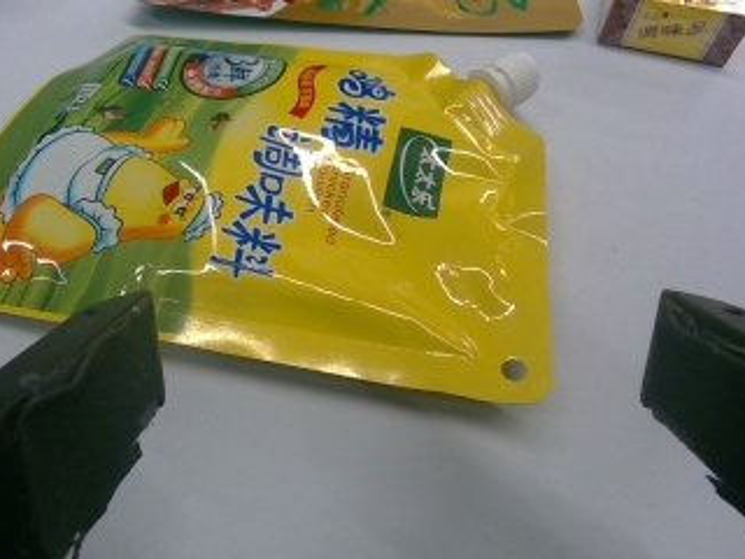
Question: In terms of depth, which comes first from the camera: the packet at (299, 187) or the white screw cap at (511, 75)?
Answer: The packet.

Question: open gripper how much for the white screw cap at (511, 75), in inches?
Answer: ~0.9 in.

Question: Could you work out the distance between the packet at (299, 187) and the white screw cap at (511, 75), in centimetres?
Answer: ~10.3 cm.

